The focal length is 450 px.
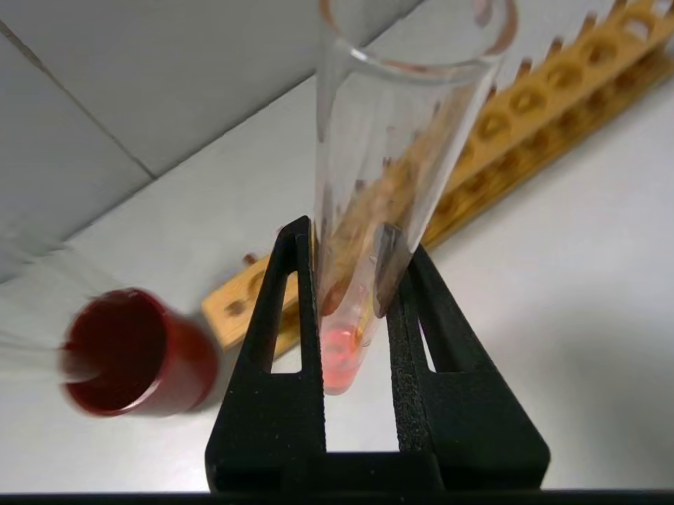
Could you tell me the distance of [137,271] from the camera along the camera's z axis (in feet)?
1.321

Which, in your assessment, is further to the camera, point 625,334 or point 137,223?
point 137,223

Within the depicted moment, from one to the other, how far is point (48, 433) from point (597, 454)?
410mm

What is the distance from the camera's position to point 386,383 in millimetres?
334

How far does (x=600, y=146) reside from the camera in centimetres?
37.5

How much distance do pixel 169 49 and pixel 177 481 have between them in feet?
1.080

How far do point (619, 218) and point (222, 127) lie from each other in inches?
13.69

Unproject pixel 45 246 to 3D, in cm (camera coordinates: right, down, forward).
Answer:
(-28.3, -0.6, 42.1)

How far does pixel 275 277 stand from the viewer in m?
0.111

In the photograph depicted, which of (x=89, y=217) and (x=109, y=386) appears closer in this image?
(x=109, y=386)

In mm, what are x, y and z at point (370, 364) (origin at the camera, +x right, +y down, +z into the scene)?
(24, 83, 341)

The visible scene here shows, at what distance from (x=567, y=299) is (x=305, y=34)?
30.9cm

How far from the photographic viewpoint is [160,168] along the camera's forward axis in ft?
1.405

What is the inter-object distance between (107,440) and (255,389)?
345mm

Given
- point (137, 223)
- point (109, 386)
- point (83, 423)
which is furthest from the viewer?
point (137, 223)

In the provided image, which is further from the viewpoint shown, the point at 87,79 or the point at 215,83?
the point at 215,83

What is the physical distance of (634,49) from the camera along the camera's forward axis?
1.000 feet

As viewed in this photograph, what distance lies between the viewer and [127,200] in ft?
1.427

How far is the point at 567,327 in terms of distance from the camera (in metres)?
0.328

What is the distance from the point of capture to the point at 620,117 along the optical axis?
382mm

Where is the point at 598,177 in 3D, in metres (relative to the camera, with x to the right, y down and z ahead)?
(0.204, -0.059, 0.366)

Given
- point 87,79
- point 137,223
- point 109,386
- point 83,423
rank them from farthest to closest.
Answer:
point 137,223 → point 83,423 → point 87,79 → point 109,386

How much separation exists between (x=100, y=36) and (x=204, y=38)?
0.259 feet
